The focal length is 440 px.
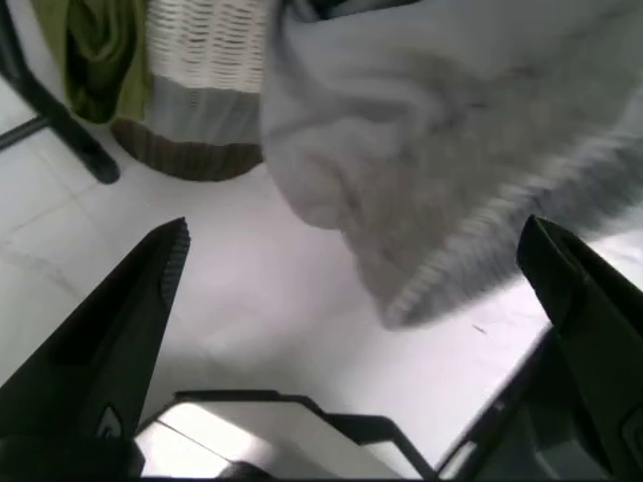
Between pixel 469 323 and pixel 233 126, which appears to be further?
pixel 469 323

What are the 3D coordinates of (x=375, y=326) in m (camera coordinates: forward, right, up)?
(0.850, 0.108, -0.167)

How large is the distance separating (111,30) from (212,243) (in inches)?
17.76

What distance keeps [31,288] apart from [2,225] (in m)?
0.11

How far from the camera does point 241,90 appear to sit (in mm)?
503

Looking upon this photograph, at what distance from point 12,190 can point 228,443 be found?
0.52m

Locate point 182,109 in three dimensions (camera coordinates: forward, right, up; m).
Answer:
(0.532, -0.170, 0.163)

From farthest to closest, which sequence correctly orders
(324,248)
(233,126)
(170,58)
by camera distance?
(324,248), (233,126), (170,58)

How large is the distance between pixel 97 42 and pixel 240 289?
47.8cm

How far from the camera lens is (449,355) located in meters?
0.90

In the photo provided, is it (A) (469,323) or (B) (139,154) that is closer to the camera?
(B) (139,154)

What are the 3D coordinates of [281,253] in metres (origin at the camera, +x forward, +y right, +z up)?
(0.813, -0.073, -0.024)

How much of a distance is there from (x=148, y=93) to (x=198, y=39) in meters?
0.12

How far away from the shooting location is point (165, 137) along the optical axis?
0.61m

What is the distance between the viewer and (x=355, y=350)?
0.82 m

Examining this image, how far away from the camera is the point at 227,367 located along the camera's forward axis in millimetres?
721

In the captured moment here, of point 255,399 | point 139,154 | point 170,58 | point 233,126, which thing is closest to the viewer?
point 170,58

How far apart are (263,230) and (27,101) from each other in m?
0.44

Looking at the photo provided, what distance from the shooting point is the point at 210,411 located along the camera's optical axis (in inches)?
18.05

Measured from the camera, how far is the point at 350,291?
84.8 centimetres

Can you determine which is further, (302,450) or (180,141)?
(180,141)

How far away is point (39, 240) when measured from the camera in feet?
2.16

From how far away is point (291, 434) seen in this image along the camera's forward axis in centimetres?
48.6
